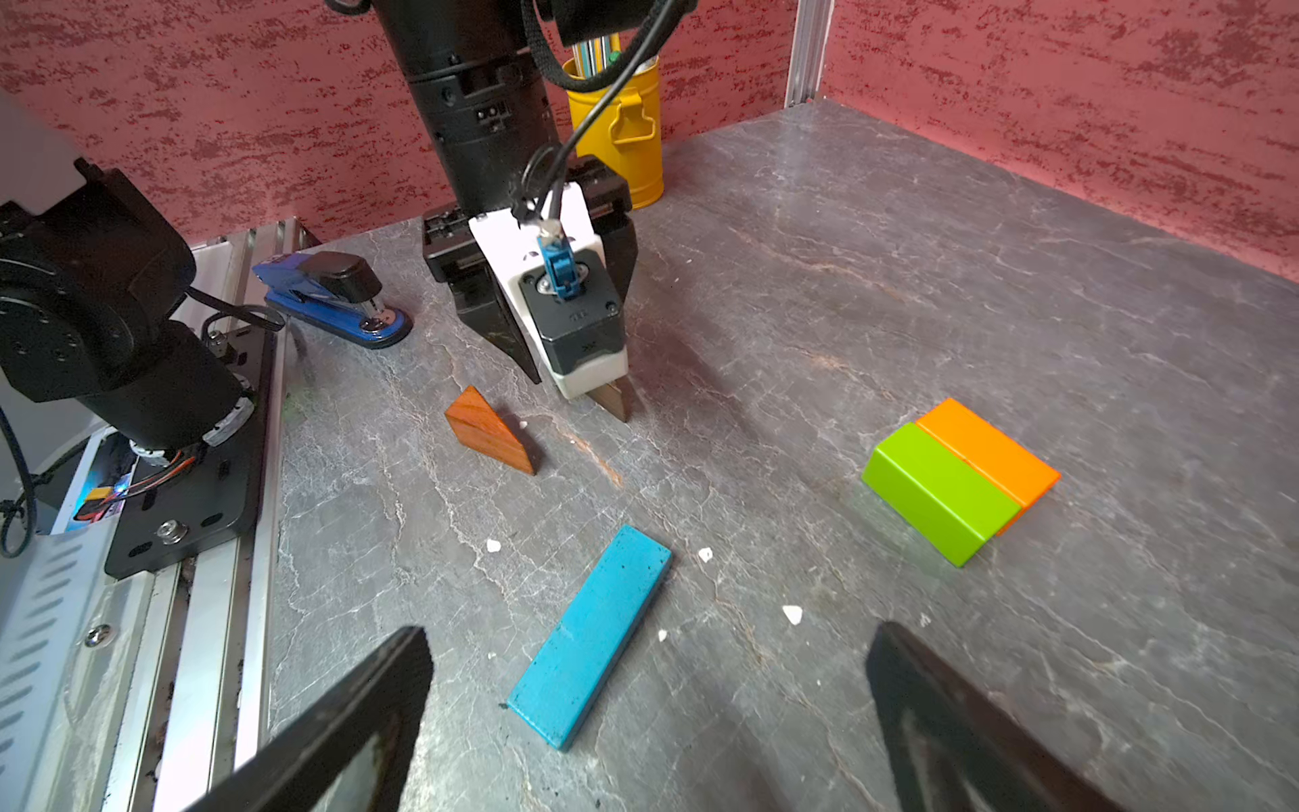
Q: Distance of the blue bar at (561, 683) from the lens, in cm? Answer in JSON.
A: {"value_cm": 19.3}
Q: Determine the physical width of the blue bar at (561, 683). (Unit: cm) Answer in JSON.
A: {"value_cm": 3.0}
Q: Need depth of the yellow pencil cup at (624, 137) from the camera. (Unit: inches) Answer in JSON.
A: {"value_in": 17.1}
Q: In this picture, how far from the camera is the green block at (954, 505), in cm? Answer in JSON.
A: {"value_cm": 21.6}
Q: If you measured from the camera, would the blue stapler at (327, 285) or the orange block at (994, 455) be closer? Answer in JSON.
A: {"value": "orange block"}
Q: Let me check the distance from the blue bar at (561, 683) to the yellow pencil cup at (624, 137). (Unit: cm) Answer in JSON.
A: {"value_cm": 42.1}
